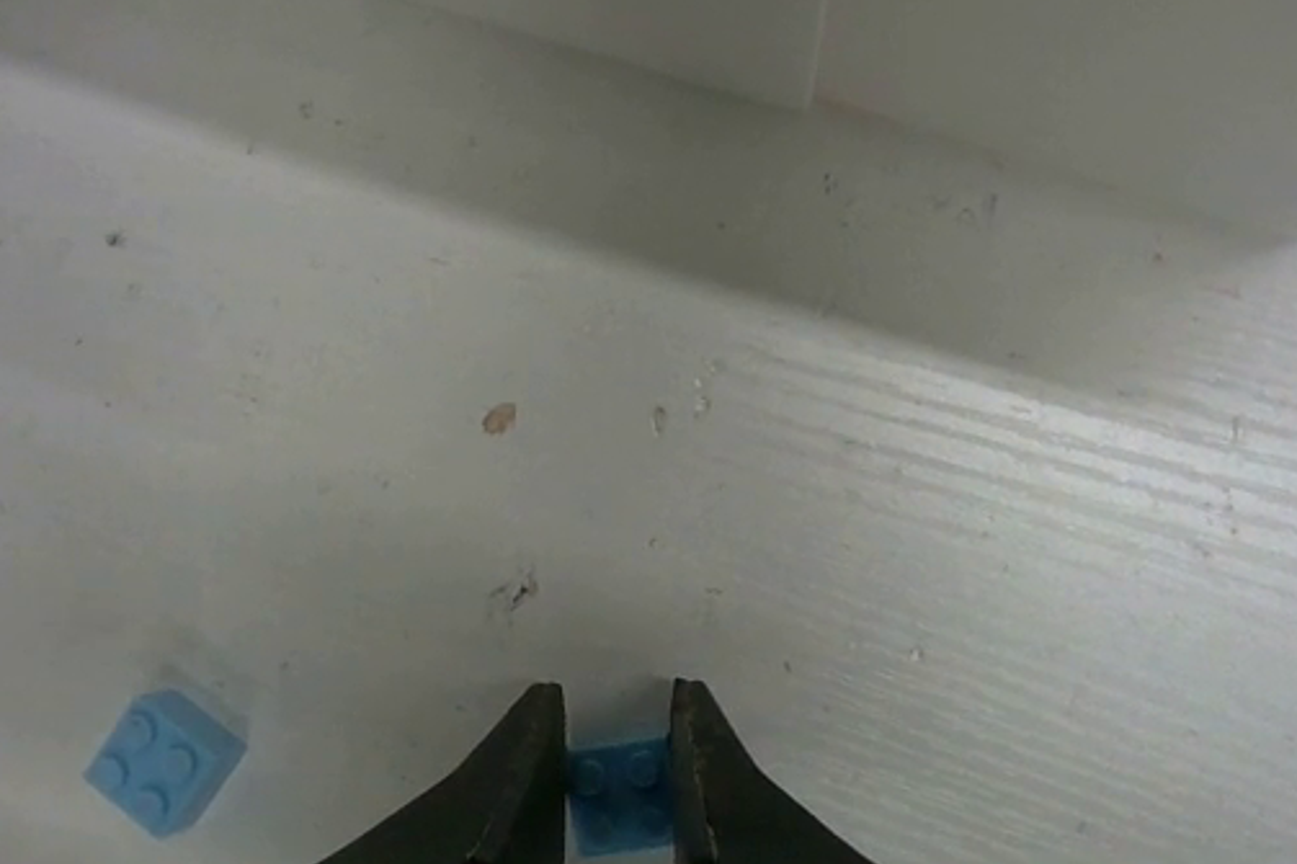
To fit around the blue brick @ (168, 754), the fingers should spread 18 millimeters.
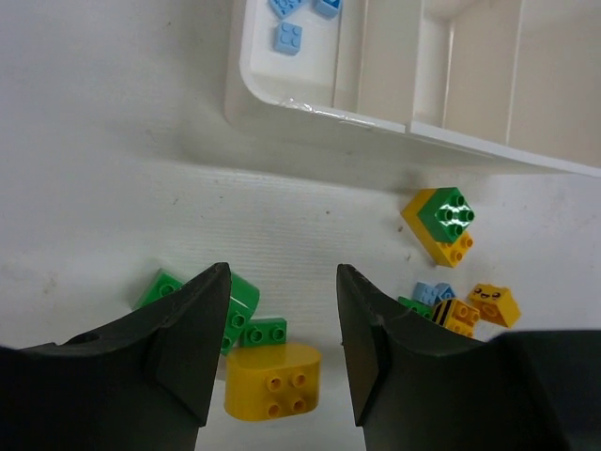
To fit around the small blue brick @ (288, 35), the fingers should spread 17 millimeters.
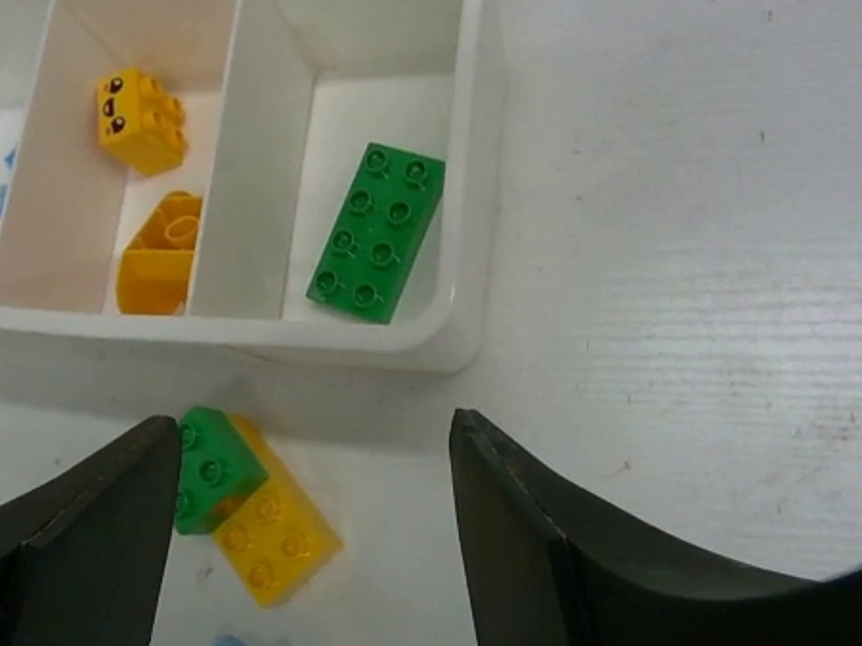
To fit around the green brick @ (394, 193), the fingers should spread 32 millimeters.
